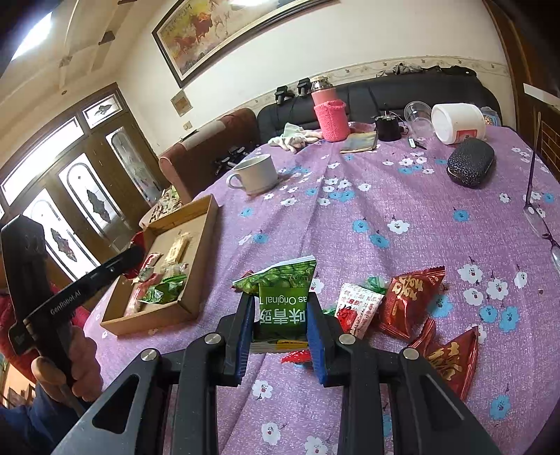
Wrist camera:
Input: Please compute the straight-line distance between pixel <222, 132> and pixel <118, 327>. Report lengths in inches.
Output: 65.0 inches.
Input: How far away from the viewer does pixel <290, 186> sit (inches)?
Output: 16.1 inches.
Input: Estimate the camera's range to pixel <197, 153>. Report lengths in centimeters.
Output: 140.3 centimeters.
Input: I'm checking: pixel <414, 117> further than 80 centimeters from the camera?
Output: No.
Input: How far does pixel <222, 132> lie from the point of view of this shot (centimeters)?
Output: 153.8 centimeters.
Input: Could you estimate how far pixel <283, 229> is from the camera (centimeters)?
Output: 31.4 centimeters.
